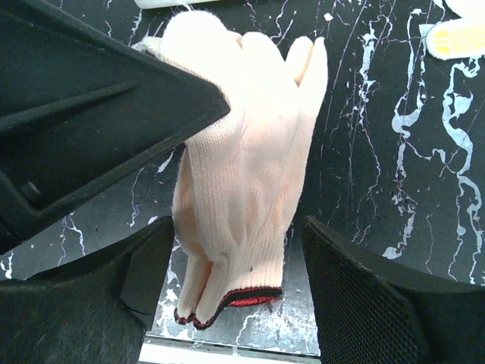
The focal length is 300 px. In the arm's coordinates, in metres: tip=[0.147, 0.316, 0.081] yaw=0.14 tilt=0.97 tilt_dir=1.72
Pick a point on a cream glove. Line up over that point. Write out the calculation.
Cream glove: at (241, 172)
Going straight down, the gripper lands at: (238, 224)
Offset right in the image ≈ 0.002 m
Offset up in the image ≈ 0.023 m
Image right, in the arm's axes = (cos(yaw), sin(yaw)) = (cos(0.14), sin(0.14)) = (0.990, 0.140)
Image up, in the arm's axes = (-sin(yaw), cos(yaw)) = (-0.140, 0.990)
Move = offset right × image right + offset up × image up = 0.002 × (0.990, 0.140) + 0.023 × (-0.140, 0.990) = (-0.001, 0.023) m
New position = tip + move = (0.147, 0.316) + (-0.001, 0.023) = (0.146, 0.339) m
Distance to move = √((-0.001)² + 0.023²) = 0.023 m
Lined up to begin with (within 0.02 m)? 0.023 ≥ 0.02, so no
